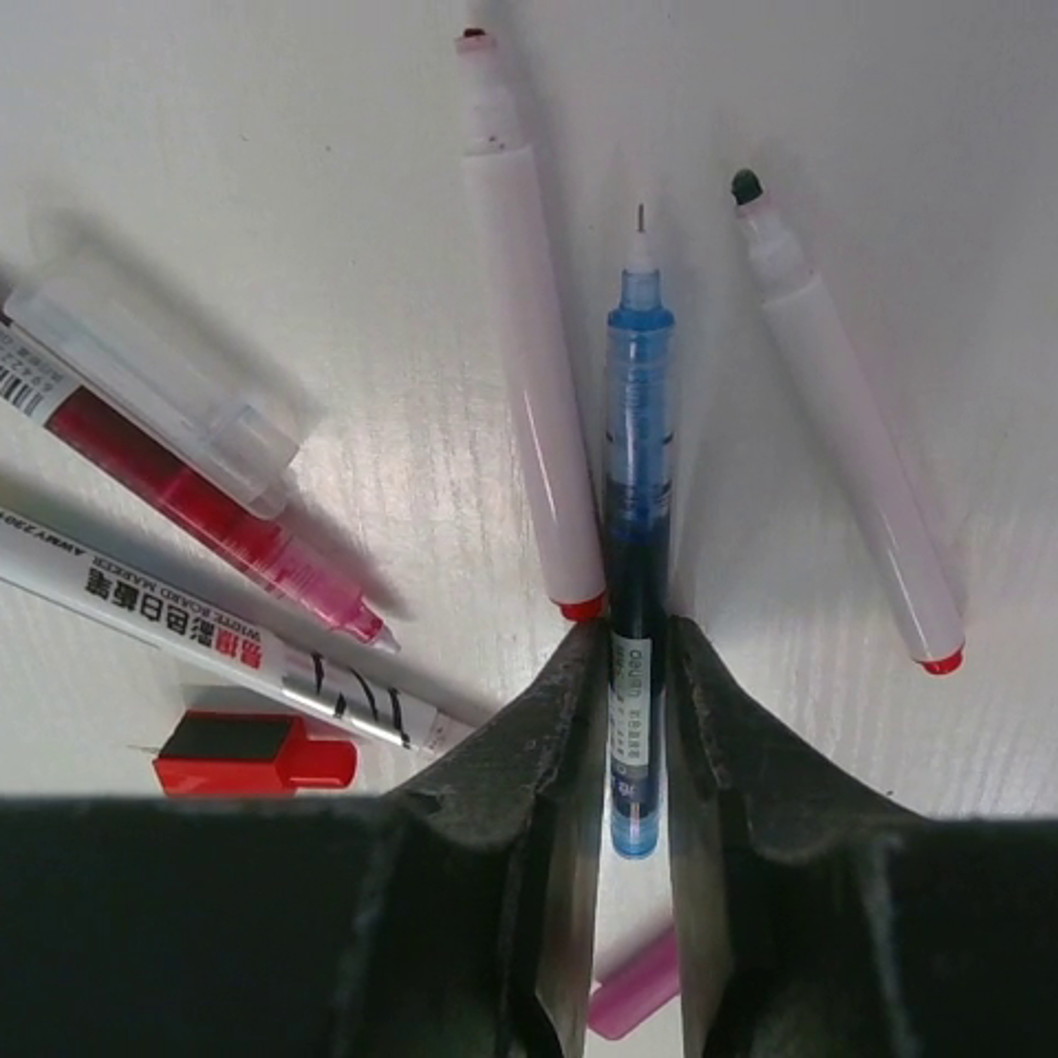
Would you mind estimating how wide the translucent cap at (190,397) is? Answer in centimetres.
Around 1.5 centimetres
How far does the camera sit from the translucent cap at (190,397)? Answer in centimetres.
Around 12.2 centimetres
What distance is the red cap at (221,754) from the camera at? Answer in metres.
Around 0.155 metres
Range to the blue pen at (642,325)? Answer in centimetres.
Around 11.3 centimetres
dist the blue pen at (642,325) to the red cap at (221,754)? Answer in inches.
Around 4.4 inches
